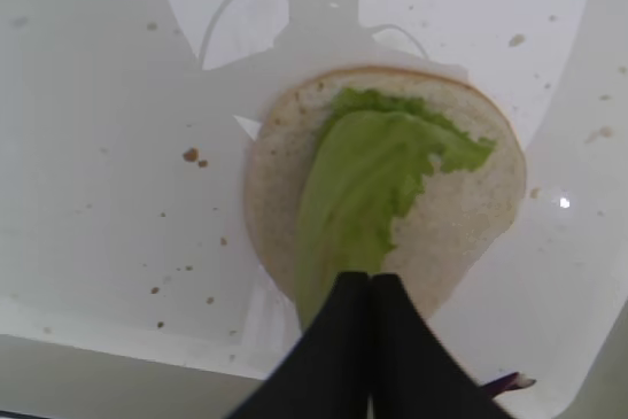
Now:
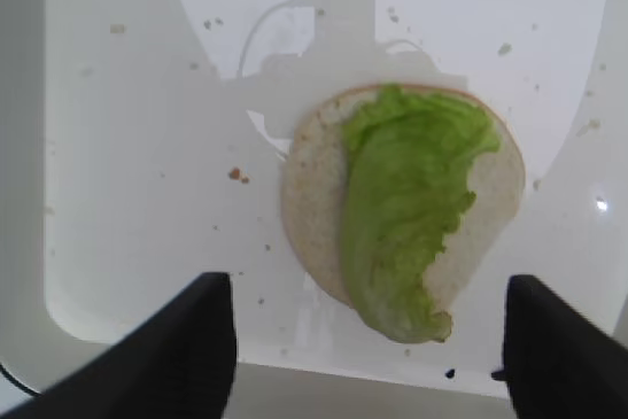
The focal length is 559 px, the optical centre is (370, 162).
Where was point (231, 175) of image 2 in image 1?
[186, 156]
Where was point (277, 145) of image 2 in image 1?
[245, 127]
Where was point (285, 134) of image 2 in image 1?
[254, 116]
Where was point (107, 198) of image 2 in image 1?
[37, 173]
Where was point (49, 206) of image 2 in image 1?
out of view
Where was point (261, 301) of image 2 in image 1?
[210, 300]
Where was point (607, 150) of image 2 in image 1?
[616, 162]
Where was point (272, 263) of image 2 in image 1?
[230, 261]
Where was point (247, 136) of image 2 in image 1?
[210, 113]
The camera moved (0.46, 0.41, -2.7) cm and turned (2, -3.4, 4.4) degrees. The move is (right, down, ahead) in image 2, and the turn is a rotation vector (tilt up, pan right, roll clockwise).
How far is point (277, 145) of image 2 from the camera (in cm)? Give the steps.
Match in image 1: (245, 127)
Lens distortion: small
Without the rotation = (245, 127) rotated by (-2, 3.4, -4.4) degrees = (278, 155)
Disparity in y = 155 - 145 = 10 px
Pixels from centre = 155 - 162 = -7 px
Depth = (focal length * move down - pixels from centre * move ahead) / disparity = (559 * 0.41 - (-7) * (-2.7)) / 10 = (229.19 - 18.9) / 10 = 210.29 / 10 = 21.0 cm
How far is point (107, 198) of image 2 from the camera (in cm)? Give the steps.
Match in image 1: (37, 173)
Lens distortion: small
Without the rotation = (37, 173) rotated by (-2, 3.4, -4.4) degrees = (82, 215)
Disparity in x = 82 - 107 = -25 px
Pixels from centre = 82 - 370 = -288 px
Depth = (focal length * move right - pixels from centre * move ahead) / disparity = (559 * 0.46 - (-288) * (-2.7)) / (-25) = (257.14 - 777.6) / (-25) = -520.46 / (-25) = 20.8 cm
